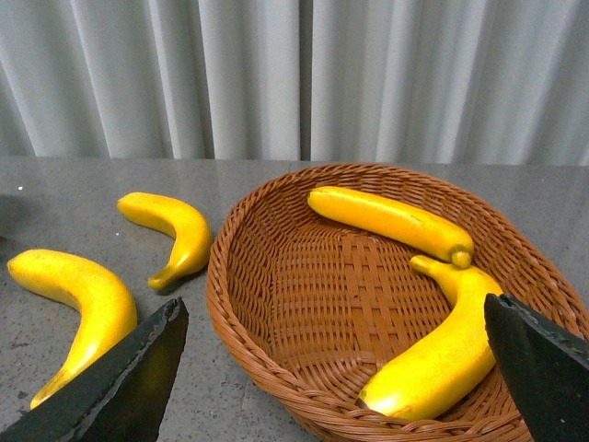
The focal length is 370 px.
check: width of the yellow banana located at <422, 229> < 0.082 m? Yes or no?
Yes.
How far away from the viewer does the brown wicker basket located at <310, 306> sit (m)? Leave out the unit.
0.32
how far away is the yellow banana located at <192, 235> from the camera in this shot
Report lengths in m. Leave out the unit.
0.37
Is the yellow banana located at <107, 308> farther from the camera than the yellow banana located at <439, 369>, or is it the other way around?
yellow banana located at <107, 308>
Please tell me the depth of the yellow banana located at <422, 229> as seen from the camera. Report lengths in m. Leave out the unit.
0.36
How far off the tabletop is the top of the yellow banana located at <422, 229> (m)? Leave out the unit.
0.06
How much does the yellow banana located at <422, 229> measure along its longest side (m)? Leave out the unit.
0.18
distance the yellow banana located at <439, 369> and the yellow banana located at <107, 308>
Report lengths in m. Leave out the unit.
0.24
